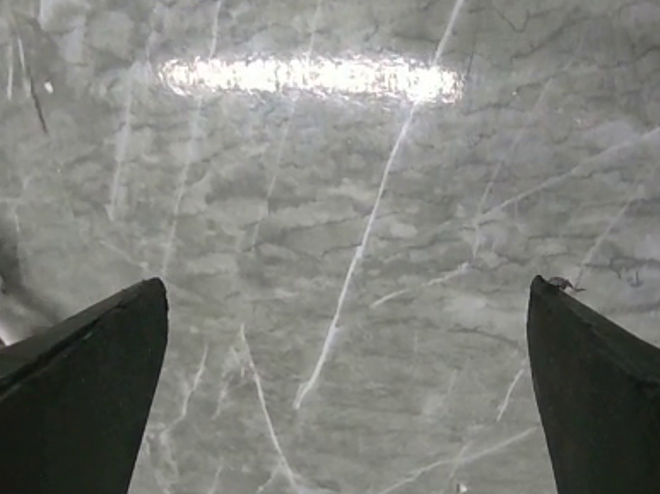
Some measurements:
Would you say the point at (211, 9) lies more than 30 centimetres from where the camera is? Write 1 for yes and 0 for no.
0
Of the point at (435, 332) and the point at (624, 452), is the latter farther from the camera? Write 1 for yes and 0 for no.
0
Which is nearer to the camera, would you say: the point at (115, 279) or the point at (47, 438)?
The point at (47, 438).
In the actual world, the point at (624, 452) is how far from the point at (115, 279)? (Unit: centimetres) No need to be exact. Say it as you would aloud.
Twenty-six centimetres.
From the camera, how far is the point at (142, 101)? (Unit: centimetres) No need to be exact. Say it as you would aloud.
Twenty-six centimetres.
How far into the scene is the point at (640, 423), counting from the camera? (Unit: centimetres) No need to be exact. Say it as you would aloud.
Eight centimetres.
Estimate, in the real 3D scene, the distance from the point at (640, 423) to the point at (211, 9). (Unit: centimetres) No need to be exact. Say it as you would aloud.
Nineteen centimetres.
